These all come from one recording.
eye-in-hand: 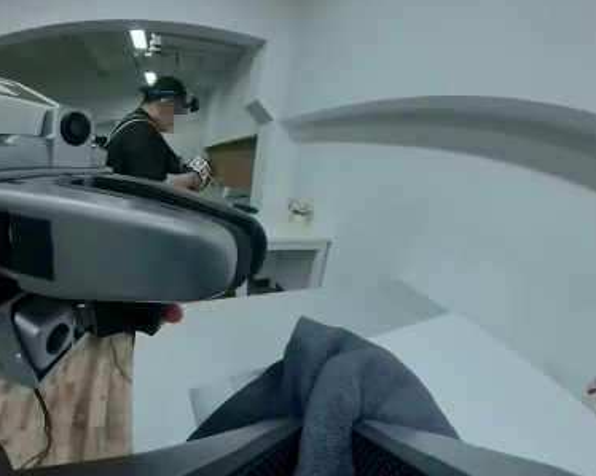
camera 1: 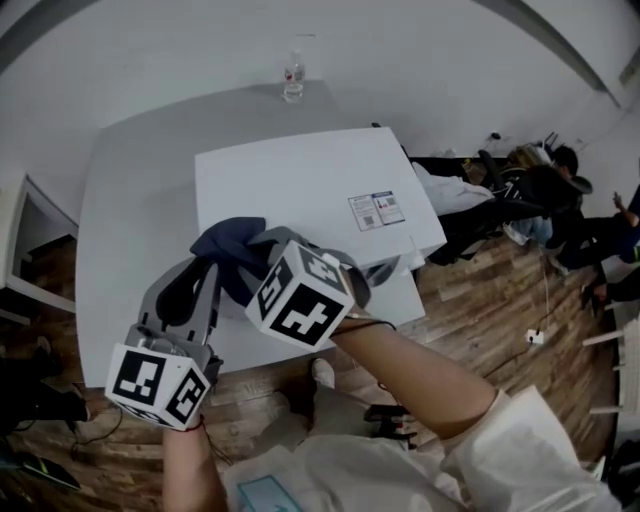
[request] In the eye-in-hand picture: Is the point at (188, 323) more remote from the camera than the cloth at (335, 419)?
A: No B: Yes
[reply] B
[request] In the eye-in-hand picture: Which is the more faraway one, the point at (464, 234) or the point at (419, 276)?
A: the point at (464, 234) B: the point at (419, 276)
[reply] B
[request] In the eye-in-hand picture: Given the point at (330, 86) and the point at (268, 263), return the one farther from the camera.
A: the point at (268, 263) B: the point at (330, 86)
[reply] A
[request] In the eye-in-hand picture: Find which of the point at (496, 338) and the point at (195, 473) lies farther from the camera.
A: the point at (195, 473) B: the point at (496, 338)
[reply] B
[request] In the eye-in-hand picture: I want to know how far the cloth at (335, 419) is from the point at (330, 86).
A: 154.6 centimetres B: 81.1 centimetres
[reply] A
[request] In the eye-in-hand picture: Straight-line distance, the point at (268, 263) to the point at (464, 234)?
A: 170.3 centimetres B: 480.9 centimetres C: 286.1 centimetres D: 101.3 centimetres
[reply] A
